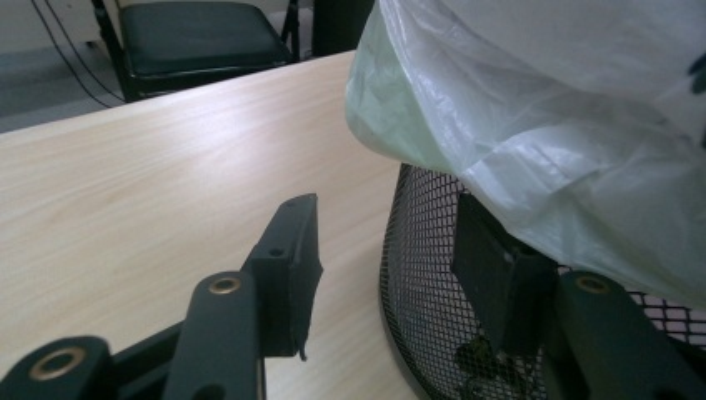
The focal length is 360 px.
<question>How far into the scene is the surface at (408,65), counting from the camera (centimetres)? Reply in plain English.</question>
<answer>The surface at (408,65) sits 9 centimetres from the camera.</answer>
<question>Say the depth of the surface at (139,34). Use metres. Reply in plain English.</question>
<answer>In this image, the depth of the surface at (139,34) is roughly 0.88 metres.</answer>
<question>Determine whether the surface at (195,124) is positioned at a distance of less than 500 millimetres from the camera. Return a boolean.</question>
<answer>True</answer>
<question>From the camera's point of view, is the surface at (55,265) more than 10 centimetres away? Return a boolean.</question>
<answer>True</answer>
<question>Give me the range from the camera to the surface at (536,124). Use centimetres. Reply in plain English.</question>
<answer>The surface at (536,124) has a depth from the camera of 8 centimetres.</answer>
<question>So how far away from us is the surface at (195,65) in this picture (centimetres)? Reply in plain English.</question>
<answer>From the lens, the surface at (195,65) is about 84 centimetres away.</answer>
